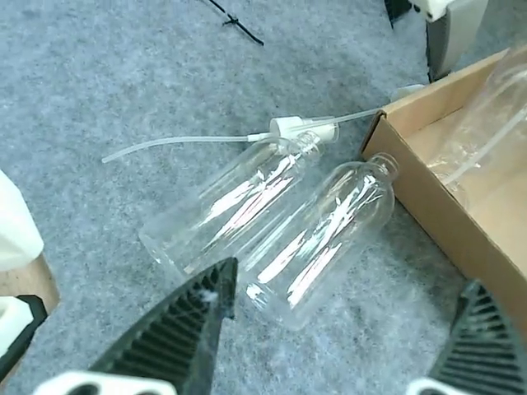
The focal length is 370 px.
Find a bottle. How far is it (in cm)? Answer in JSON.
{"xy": [297, 267], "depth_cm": 20.4}
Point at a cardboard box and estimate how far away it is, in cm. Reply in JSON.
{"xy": [483, 240], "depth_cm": 18.6}
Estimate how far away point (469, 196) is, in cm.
23.7
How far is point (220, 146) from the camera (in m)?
0.239
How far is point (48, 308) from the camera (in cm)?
18.1
